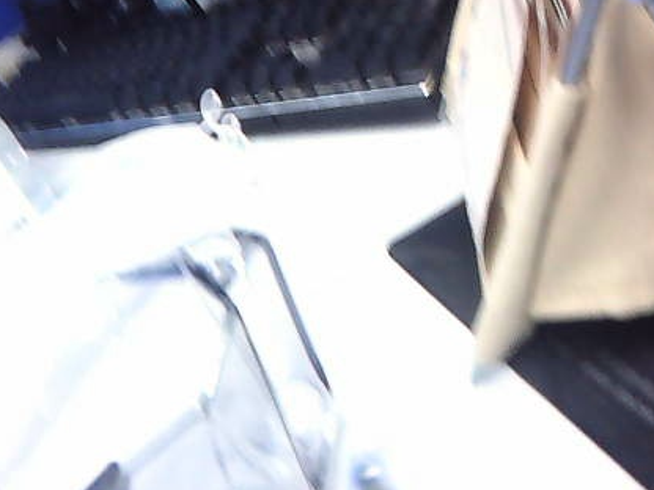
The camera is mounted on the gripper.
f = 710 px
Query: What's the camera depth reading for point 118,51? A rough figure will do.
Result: Maybe 57 cm.
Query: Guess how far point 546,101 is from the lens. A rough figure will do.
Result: Maybe 19 cm.
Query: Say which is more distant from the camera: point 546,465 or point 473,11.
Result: I'd go with point 473,11.
